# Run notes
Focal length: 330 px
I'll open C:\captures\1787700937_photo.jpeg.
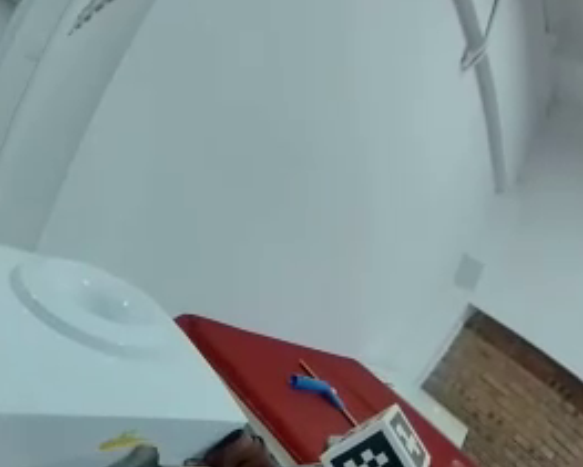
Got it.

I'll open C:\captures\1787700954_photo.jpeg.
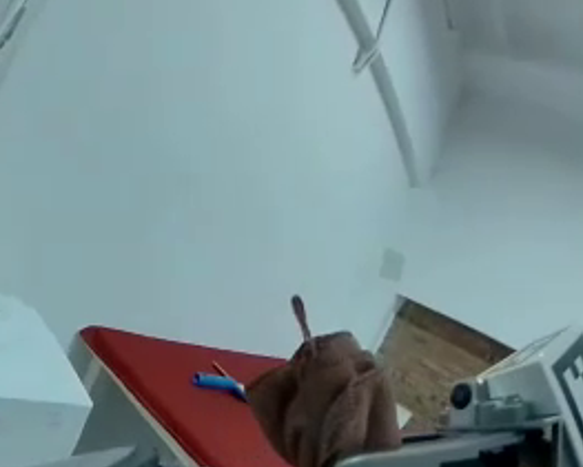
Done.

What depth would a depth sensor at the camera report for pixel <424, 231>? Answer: About 249.8 cm.
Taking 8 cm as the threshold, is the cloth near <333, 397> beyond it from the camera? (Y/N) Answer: Y
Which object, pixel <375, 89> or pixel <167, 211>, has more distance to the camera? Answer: Pixel <375, 89> is further.
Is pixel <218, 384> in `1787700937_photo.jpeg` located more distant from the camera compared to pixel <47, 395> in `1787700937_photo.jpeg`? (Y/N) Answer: Y
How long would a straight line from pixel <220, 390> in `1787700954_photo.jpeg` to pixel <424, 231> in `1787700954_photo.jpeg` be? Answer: I get 208.1 cm.
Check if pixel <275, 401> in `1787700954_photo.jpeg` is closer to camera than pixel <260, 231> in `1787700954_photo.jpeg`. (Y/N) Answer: Y
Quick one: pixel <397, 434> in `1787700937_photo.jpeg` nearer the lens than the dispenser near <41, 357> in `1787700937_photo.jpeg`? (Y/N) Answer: N
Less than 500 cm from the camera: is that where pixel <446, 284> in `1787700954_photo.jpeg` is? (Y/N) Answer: Y
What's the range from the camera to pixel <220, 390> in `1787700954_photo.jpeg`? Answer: About 77.8 cm.
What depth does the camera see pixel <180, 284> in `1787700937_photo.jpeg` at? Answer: 72.6 cm or so.
